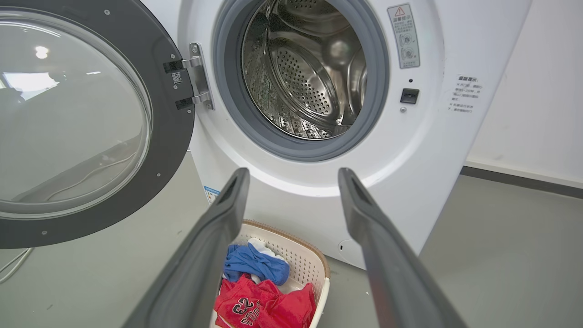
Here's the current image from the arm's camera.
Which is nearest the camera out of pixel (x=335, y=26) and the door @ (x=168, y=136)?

The door @ (x=168, y=136) is nearer.

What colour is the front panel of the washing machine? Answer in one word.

White

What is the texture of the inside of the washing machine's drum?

Shiny metal with small holes

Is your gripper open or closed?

Your gripper is open.

